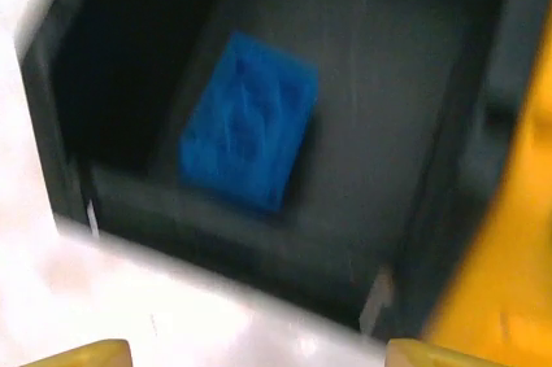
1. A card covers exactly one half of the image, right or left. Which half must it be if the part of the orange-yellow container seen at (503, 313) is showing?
left
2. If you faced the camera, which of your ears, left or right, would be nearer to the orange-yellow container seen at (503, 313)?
left
